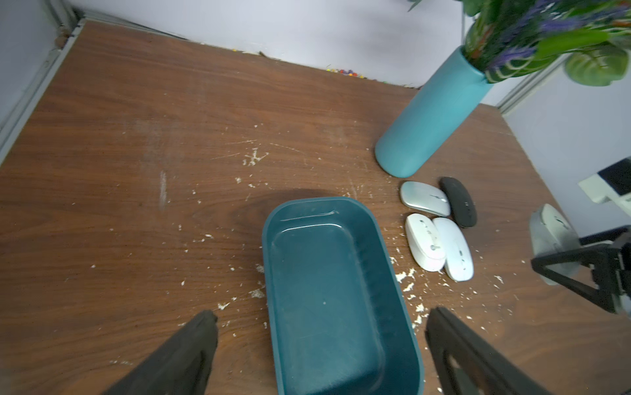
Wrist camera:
(1) Counting pixel rows from the top of the image, which of the black mouse or the vase has the higher row index?
[1] the black mouse [2] the vase
Solution: 1
(2) Pushing the black mouse from its right side in the image, would it travel toward the edge or the middle of the photo?
[1] the middle [2] the edge
Solution: 1
(3) To centre the vase in the frame, would a left or right pan of the camera help?
[1] right [2] left
Solution: 1
